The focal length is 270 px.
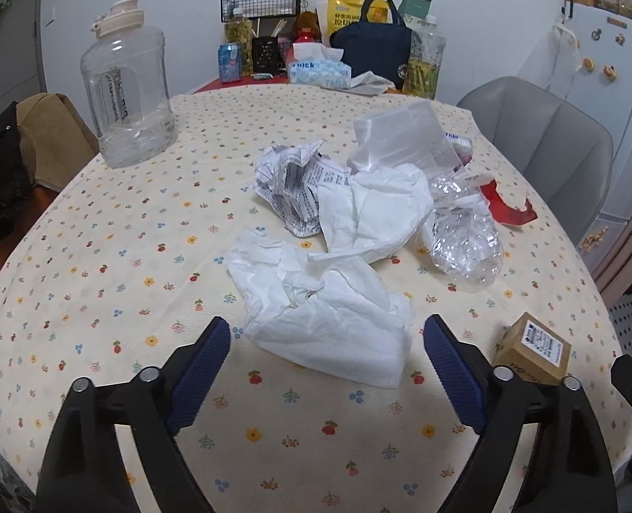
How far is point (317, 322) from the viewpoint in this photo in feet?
0.458

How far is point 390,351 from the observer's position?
132 mm

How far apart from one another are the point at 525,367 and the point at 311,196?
18.1cm

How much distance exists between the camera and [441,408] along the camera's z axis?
11.9 cm

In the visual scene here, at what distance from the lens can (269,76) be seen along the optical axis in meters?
0.631

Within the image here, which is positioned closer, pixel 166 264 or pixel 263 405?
pixel 263 405

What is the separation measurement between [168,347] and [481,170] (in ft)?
1.293

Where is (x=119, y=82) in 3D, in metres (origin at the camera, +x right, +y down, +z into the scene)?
(-0.236, -0.201, 0.207)

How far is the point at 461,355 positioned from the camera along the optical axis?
0.079 m

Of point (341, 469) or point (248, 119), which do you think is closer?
point (341, 469)

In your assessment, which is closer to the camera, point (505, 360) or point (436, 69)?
point (505, 360)

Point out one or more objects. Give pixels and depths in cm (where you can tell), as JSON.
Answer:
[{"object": "flowered tablecloth", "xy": [104, 272], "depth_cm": 16.7}, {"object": "tissue box", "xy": [321, 71], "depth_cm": 49.4}, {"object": "crushed clear bottle", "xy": [467, 241]}, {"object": "big clear water jug", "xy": [126, 95]}, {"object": "torn red carton", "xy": [506, 210], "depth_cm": 24.5}, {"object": "printed paper ball", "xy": [290, 184], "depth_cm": 18.5}]

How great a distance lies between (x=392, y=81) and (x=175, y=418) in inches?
30.27

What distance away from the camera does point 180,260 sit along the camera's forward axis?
0.181m

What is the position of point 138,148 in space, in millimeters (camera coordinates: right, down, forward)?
(-231, -136, 277)

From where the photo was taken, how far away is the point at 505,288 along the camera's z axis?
17.5 cm

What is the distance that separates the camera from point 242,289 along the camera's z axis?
165 millimetres

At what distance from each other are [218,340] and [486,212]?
0.669ft
